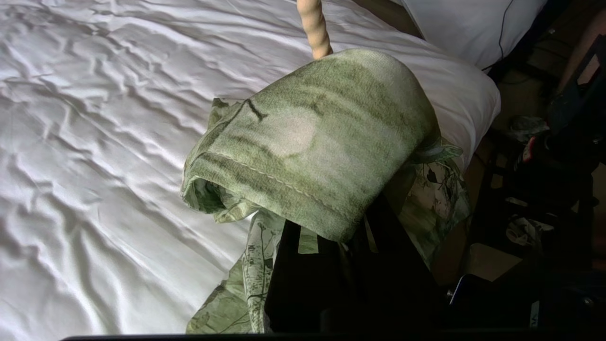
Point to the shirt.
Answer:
(312, 137)

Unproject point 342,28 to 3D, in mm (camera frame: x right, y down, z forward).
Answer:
(85, -306, 635)

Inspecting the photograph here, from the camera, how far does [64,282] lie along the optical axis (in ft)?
1.153

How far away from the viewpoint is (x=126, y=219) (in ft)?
1.313

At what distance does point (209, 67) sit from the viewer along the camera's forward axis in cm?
53.8

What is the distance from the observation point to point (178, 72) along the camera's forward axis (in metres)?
0.524

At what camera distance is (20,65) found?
20.39 inches

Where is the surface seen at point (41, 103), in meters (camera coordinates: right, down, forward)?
(-0.409, -0.114, 0.480)

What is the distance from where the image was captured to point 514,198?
484 mm

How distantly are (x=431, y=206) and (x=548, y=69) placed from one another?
153.4cm

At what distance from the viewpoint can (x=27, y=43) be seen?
53.9 cm

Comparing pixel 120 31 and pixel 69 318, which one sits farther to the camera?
pixel 120 31

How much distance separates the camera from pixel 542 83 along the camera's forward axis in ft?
4.795

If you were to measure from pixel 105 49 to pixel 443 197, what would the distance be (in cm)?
63.1

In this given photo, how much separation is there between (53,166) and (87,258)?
6.10 inches

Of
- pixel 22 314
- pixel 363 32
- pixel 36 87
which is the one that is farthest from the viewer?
pixel 363 32

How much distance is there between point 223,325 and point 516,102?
5.275 ft
